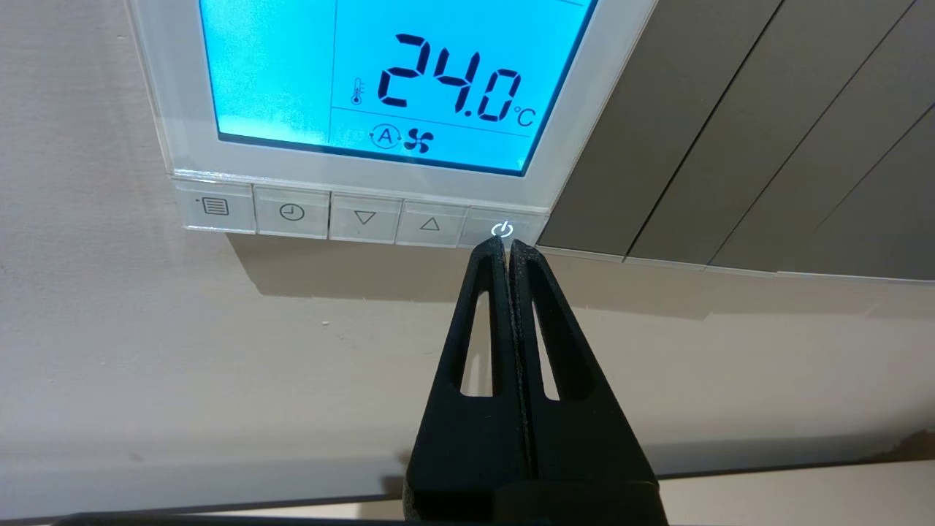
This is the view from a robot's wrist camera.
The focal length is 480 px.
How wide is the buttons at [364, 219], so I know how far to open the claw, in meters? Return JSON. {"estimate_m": 0.016}
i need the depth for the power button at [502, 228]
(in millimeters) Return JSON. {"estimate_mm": 122}
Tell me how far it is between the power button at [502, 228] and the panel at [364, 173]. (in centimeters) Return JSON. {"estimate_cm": 3.8}
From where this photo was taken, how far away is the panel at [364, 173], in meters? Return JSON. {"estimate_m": 0.105}
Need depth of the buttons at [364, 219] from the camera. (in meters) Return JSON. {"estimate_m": 0.115}
